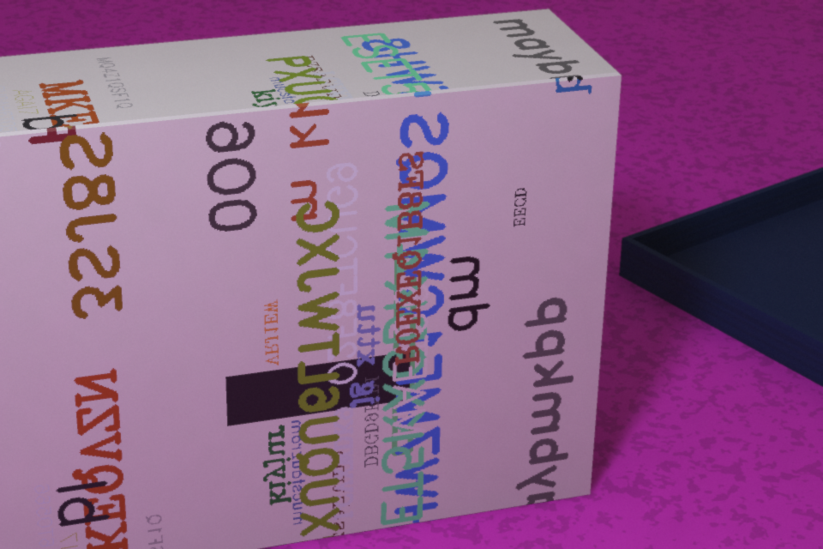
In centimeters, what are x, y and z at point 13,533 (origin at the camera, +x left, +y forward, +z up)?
(12.3, 56.7, -8.0)

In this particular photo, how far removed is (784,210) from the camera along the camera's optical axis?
0.825 meters

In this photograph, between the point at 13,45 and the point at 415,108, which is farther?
the point at 13,45

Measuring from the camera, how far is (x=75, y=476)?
56.5cm

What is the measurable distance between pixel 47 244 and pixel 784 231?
0.390 m

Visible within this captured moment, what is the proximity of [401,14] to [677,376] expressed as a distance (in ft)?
1.382

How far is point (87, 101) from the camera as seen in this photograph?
53.0 cm

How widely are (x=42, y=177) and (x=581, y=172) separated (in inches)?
6.51

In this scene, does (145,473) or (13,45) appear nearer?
(145,473)

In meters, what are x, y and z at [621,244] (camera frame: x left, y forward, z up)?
(-0.088, 0.768, 0.013)

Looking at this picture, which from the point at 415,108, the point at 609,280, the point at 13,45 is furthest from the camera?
the point at 13,45

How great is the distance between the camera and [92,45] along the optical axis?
39.71 inches

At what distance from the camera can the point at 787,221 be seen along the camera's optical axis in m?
0.818

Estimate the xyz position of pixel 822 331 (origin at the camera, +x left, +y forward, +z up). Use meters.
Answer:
(-0.163, 0.729, -0.023)

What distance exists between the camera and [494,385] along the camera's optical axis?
59.6 centimetres

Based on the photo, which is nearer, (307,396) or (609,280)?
(307,396)

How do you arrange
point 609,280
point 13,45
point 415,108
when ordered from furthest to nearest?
point 13,45
point 609,280
point 415,108

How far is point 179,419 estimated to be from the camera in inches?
22.31

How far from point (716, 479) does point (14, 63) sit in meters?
0.277

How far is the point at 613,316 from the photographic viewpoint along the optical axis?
2.437ft

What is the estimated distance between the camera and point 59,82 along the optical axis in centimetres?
54.3

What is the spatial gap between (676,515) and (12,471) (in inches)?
8.70

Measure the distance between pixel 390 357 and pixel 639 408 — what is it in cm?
13.8
